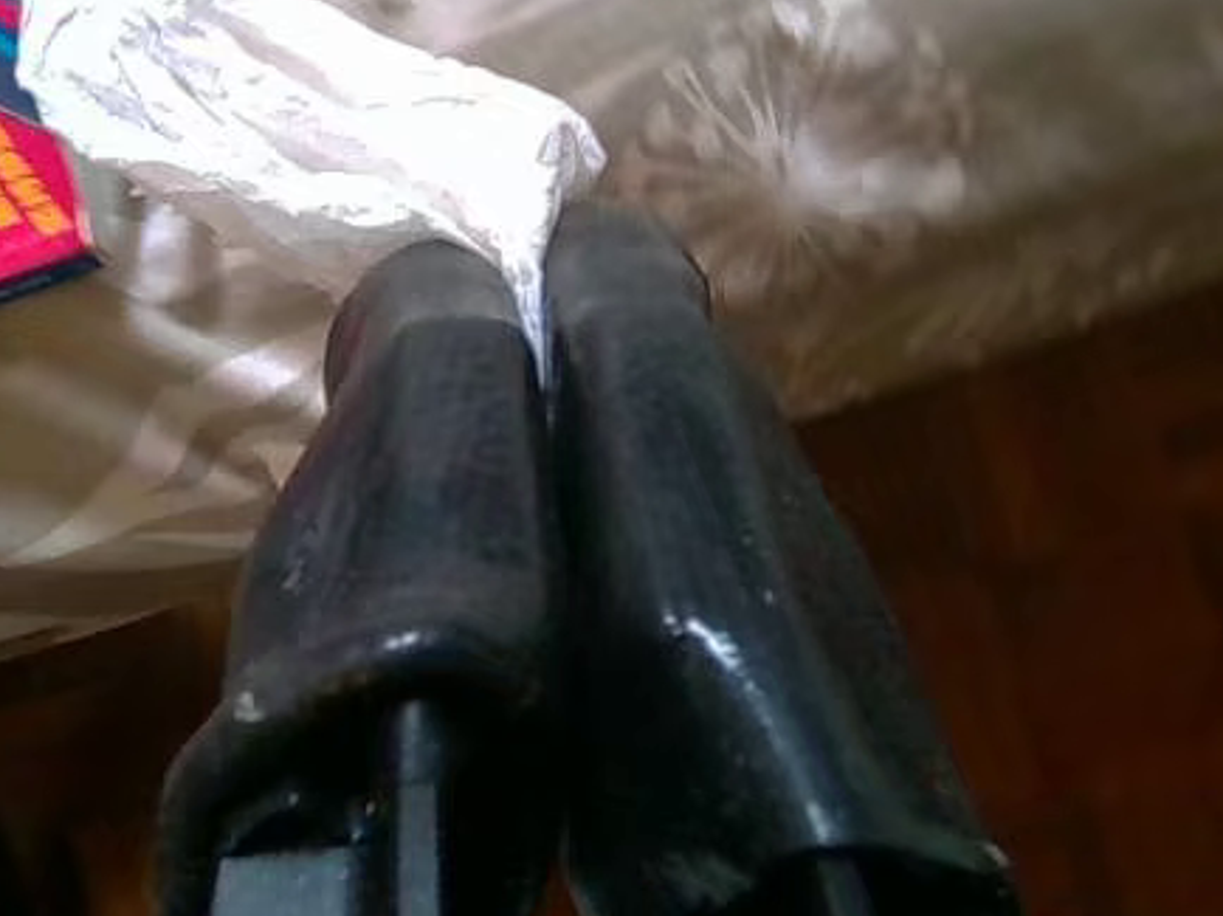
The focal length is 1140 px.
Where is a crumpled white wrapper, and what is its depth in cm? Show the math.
Location: (291, 133)
Edge pixels: (250, 247), (340, 13)
Size in pixels = √((340 - 250)² + (247 - 13)²) = 251 px
True size ≈ 2.4 cm
Depth = focal length · true size / size in pixels = 1140 · 2.4 / 251 = 10.9 cm
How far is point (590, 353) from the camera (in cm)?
6.8
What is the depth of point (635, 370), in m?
0.066
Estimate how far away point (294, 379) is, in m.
0.278
